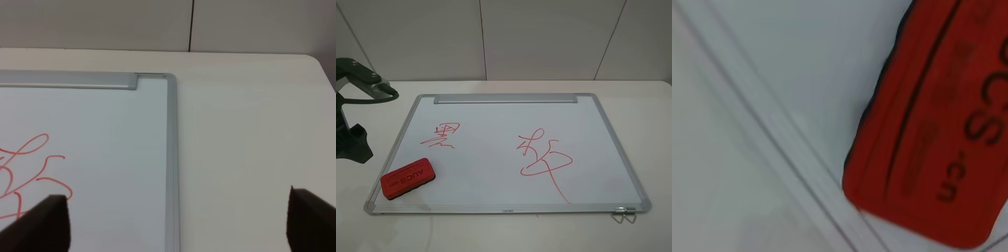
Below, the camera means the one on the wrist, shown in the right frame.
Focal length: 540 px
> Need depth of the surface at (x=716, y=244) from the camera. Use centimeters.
It's 22.5 centimeters away.
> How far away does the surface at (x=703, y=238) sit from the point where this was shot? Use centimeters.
The surface at (x=703, y=238) sits about 22.5 centimeters away.
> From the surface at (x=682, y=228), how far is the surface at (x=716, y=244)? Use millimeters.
About 16 millimeters.
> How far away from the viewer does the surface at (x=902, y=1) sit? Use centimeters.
About 21.5 centimeters from the camera.
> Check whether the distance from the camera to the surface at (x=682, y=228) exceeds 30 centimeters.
nope
